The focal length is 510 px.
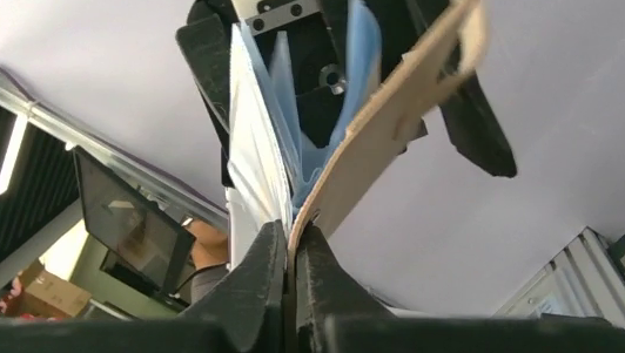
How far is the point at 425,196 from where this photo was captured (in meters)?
0.769

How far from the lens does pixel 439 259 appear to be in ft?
2.683

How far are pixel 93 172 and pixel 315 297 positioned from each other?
0.682 meters

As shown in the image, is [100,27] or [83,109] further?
[83,109]

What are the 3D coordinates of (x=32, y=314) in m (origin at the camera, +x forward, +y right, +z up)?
(3.823, -2.149, -1.063)

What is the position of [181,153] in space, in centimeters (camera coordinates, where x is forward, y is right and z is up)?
(79.2, -20.6, 3.7)

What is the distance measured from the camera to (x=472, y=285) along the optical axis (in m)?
0.831

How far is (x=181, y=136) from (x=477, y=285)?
0.529m

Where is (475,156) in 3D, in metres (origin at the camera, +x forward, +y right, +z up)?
(0.214, 0.068, 0.008)

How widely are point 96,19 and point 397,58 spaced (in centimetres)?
60.7

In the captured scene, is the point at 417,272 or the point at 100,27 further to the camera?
the point at 417,272

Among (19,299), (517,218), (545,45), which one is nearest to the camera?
(545,45)

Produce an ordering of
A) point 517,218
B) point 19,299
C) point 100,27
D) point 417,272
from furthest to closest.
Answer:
1. point 19,299
2. point 417,272
3. point 517,218
4. point 100,27

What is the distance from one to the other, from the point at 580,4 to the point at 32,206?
4.439 meters

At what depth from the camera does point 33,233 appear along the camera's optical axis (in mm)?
4398

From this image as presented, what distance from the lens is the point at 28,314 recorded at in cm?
381.2

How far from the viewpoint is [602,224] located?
2.449 ft

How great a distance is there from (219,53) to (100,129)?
2.089 feet

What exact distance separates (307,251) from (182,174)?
2.375 feet

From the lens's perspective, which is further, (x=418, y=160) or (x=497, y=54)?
(x=418, y=160)

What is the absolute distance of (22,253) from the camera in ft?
13.794

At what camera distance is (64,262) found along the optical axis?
4.235m

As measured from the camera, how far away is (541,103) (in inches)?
26.83
